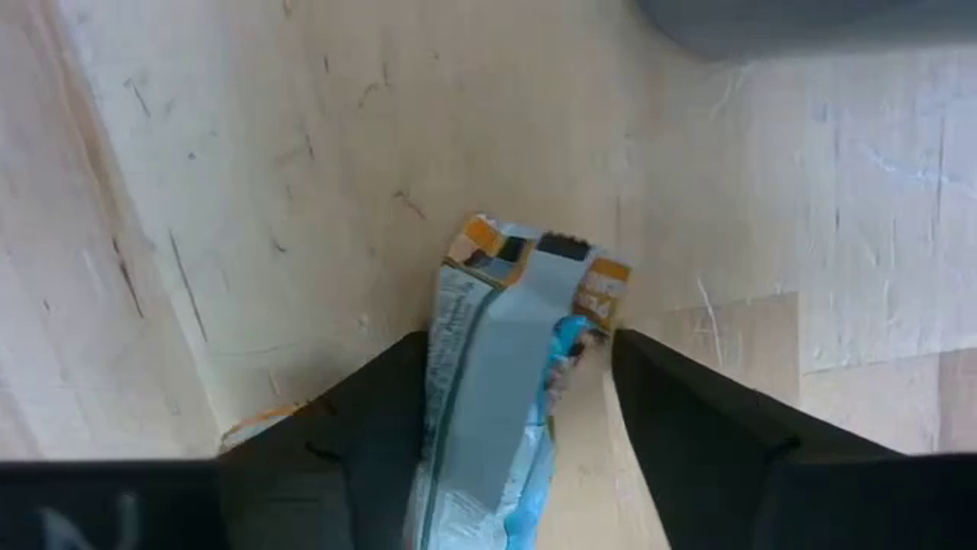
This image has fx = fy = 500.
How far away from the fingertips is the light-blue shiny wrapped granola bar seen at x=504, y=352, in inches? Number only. 1.0
